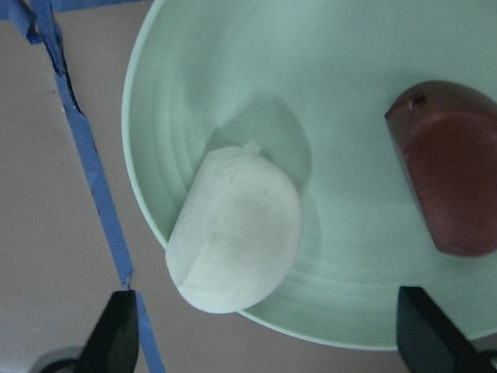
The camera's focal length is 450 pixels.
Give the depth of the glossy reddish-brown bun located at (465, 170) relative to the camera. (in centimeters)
Roughly 14.7cm.
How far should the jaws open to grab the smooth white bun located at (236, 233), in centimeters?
Best guess: 5.1cm.
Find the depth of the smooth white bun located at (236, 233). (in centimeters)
I'd estimate 16.6cm.
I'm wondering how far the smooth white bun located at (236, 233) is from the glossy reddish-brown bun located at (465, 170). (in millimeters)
Estimated: 80mm.
